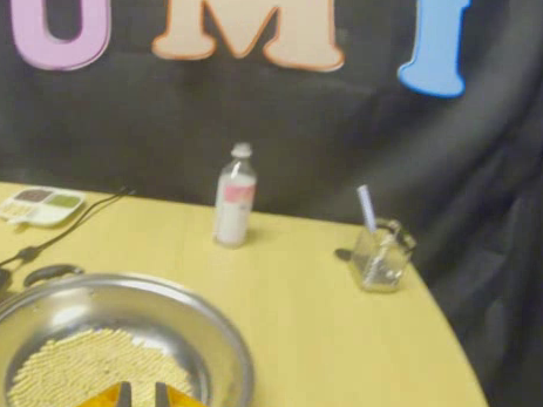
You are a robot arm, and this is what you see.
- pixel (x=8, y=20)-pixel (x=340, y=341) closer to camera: pixel (x=340, y=341)
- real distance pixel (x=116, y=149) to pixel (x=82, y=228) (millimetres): 230
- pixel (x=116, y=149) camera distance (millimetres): 761
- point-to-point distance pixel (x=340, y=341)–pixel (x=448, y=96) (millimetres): 613
